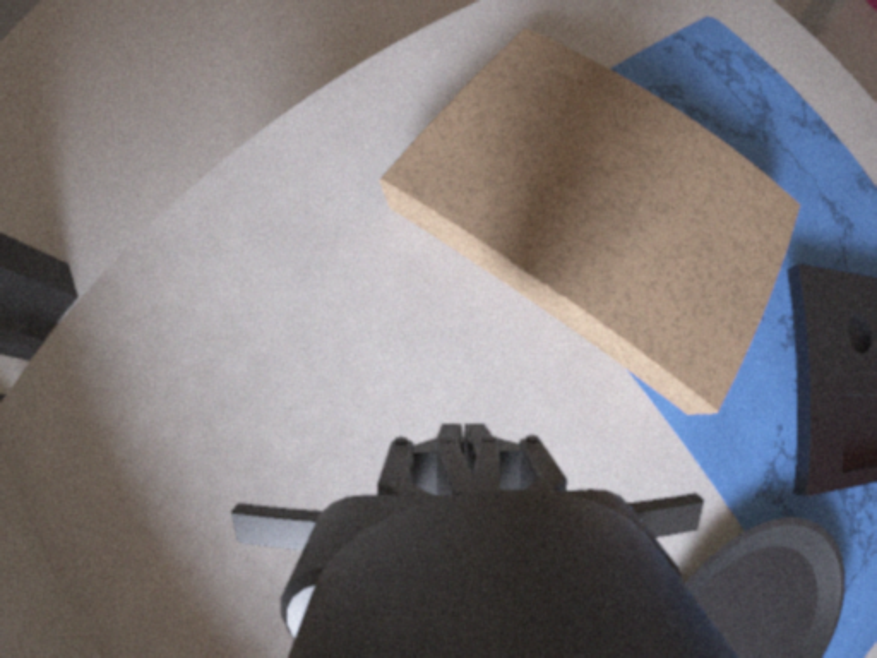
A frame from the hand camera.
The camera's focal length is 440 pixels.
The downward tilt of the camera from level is 78°.
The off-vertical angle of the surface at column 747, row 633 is 90°.
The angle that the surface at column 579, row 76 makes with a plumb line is 90°.
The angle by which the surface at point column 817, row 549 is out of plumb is 58°.
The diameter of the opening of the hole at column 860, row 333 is 3 centimeters.
